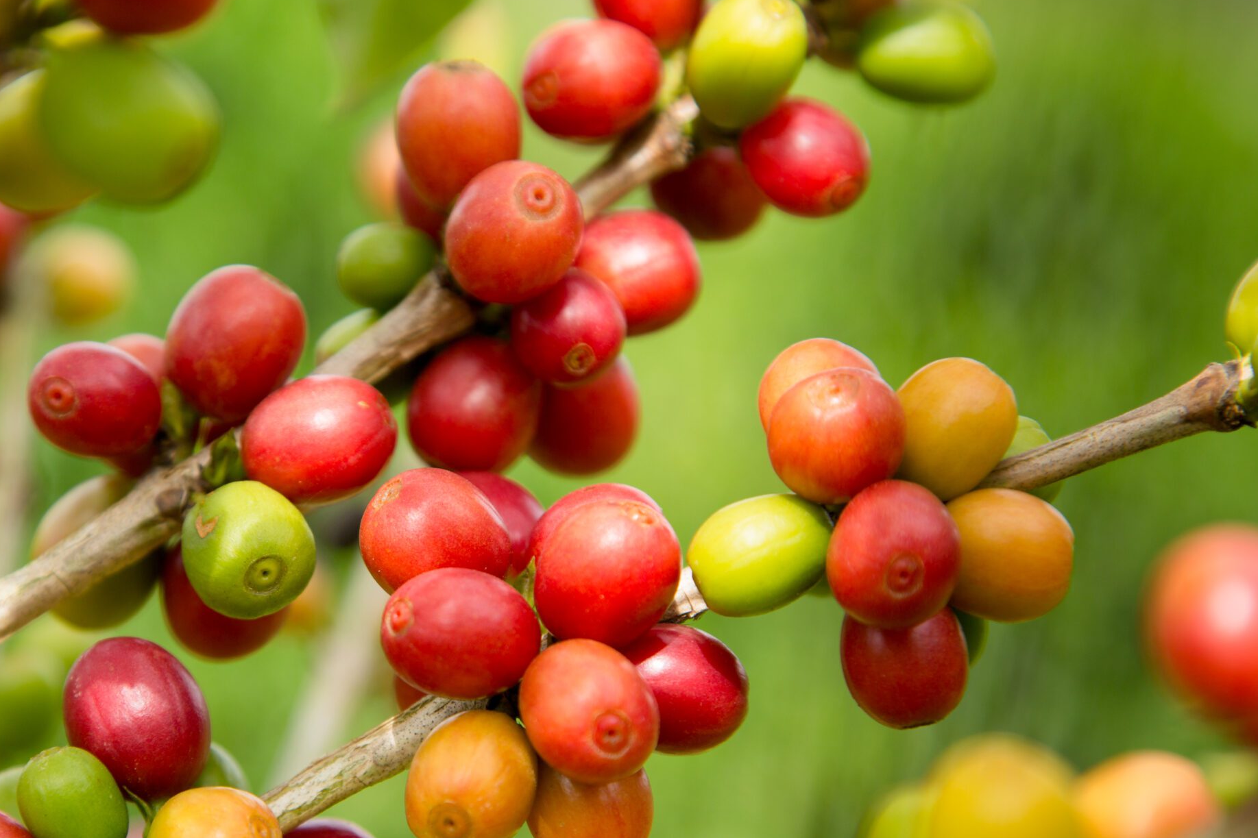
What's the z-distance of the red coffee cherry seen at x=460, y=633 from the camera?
15.5 centimetres.

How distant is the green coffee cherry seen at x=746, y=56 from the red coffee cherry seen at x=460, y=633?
7.2 centimetres.

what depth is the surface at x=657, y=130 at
20.2 centimetres.

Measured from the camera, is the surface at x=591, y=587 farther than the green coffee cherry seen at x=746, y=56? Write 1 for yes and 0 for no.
0

